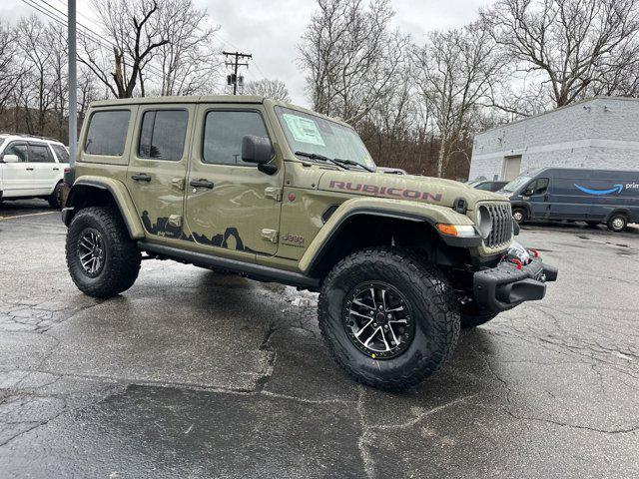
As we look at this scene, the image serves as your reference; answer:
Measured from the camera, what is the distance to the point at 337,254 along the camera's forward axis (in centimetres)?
328

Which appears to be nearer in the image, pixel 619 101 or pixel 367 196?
pixel 367 196

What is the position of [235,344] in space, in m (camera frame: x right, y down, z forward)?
(-0.72, 0.90, 3.53)

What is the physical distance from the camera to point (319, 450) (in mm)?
2242

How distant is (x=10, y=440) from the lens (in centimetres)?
214

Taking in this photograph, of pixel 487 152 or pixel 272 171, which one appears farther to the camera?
pixel 487 152

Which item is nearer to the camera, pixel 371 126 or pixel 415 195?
pixel 415 195

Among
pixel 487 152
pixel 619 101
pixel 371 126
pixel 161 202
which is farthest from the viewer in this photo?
pixel 371 126

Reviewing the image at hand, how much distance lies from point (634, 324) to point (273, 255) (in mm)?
4360

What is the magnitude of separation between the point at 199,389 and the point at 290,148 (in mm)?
1902

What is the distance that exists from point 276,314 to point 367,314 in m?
1.66

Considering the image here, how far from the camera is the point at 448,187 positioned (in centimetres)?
287

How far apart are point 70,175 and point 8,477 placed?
376 centimetres

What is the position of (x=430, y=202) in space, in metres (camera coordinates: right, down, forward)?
(0.75, -0.25, 2.81)

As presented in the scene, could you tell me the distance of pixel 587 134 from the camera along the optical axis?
2031 cm

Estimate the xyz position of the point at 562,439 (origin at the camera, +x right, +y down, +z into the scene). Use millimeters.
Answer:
(1439, 1185, 2457)

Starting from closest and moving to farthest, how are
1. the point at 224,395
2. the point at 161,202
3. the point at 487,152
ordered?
the point at 224,395 < the point at 161,202 < the point at 487,152

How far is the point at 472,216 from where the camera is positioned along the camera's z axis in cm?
276

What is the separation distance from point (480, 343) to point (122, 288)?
371 cm

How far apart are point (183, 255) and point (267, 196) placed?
1.16 metres

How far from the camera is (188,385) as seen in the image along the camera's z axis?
280 cm

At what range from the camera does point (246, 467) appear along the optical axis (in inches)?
81.7

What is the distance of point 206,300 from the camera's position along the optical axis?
15.4ft
